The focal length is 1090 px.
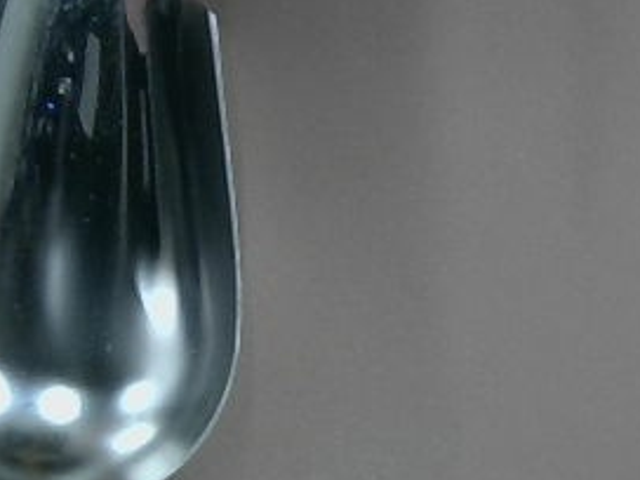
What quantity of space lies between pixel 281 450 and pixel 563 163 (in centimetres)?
12.0

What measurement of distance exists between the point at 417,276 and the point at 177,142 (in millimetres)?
78

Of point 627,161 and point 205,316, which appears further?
point 627,161

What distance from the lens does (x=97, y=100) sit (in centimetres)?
29.7

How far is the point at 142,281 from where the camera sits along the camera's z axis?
295 mm

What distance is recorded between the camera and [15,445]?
284 mm

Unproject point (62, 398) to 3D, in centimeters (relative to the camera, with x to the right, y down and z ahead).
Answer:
(-6.7, 4.2, 28.9)

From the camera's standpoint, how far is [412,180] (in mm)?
317

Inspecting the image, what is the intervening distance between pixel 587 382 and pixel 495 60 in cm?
10.0

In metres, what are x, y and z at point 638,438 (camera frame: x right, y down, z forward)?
(0.099, 0.062, 0.327)

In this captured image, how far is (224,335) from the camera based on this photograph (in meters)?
0.293

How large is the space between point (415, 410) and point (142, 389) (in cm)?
8.4

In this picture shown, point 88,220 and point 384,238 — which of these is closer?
point 88,220

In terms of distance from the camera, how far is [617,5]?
310mm

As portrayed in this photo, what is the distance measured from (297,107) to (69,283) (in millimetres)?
80

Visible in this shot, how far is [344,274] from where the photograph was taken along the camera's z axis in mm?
321

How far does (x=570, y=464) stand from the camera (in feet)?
1.078

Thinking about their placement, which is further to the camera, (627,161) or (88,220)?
(627,161)

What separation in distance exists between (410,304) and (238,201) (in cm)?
5.8

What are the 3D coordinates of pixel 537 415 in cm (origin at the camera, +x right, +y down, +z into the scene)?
(6.7, 5.4, 32.6)

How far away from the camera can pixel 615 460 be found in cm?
32.8
